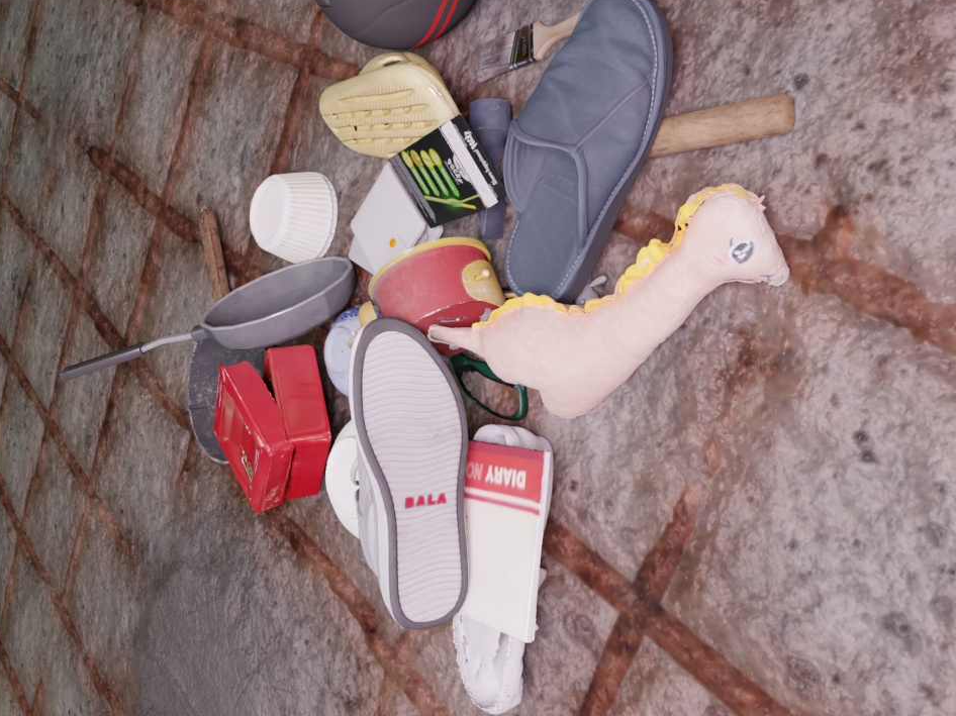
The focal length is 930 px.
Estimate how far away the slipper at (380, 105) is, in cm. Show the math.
Opposite edges: (335, 136), (438, 71)
Physical size across the view ≈ 12.4 cm
Apparent size = sqrt((438 - 335)^2 + (136 - 71)^2) = 122 px
Distance = focal length * physical size / apparent size = 930 * 12.4 / 122 = 94.5 cm
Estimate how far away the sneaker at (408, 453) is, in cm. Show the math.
Opposite edges: (403, 321), (420, 628)
Physical size across the view ≈ 27.0 cm
Apparent size = sqrt((420 - 403)^2 + (628 - 321)^2) = 307 px
Distance = focal length * physical size / apparent size = 930 * 27.0 / 307 = 81.8 cm
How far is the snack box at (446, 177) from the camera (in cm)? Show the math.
Opposite edges: (430, 132), (481, 212)
Physical size across the view ≈ 8.8 cm
Apparent size = sqrt((481 - 430)^2 + (212 - 132)^2) = 95 px
Distance = focal length * physical size / apparent size = 930 * 8.8 / 95 = 86.1 cm
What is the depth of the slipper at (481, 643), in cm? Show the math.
Opposite edges: (515, 425), (482, 711)
Physical size across the view ≈ 25.4 cm
Apparent size = sqrt((515 - 482)^2 + (711 - 425)^2) = 288 px
Distance = focal length * physical size / apparent size = 930 * 25.4 / 288 = 82.0 cm
